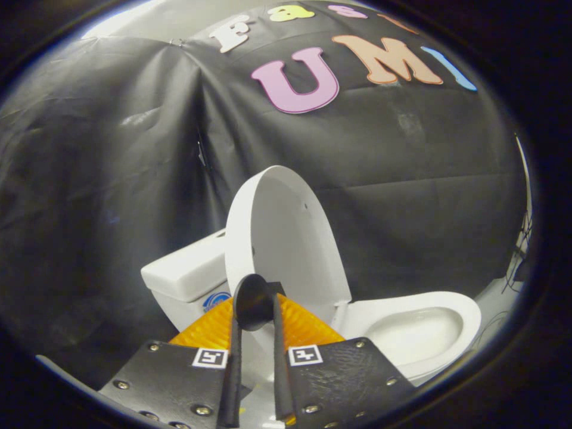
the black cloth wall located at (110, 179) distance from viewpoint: 49.6 cm
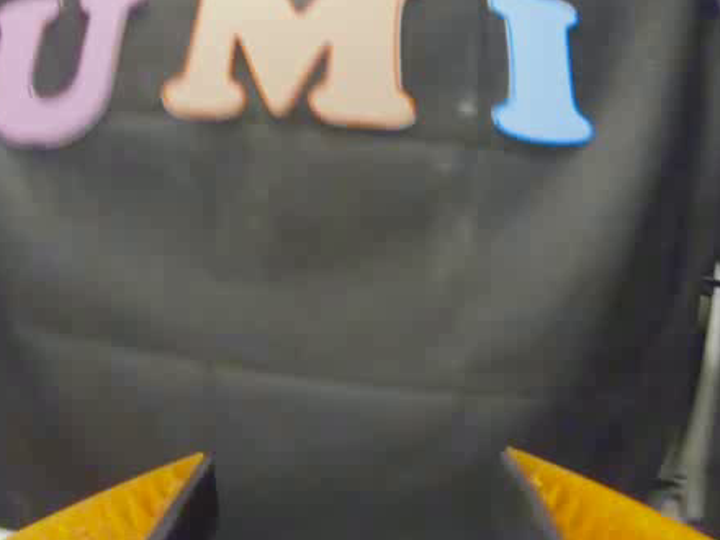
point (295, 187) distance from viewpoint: 46.6 cm
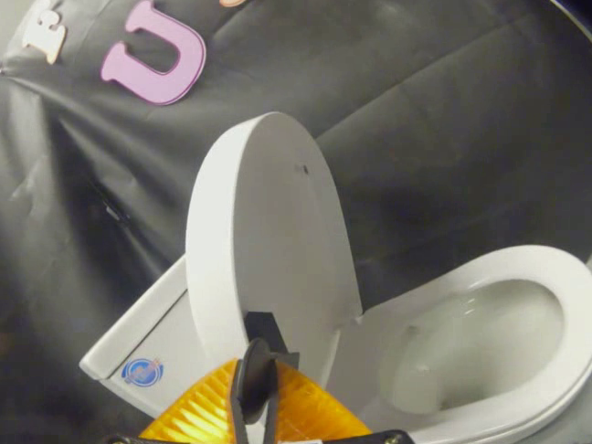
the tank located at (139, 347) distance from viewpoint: 34.1 cm
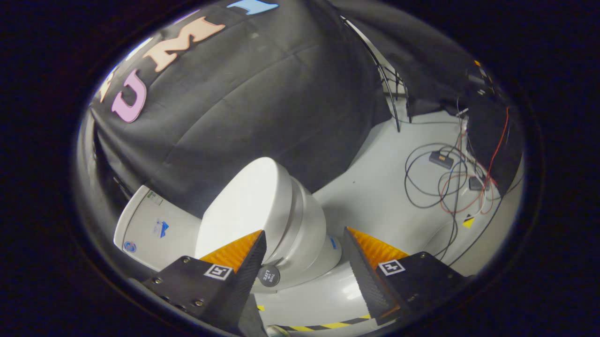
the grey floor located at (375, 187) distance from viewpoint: 57.1 cm
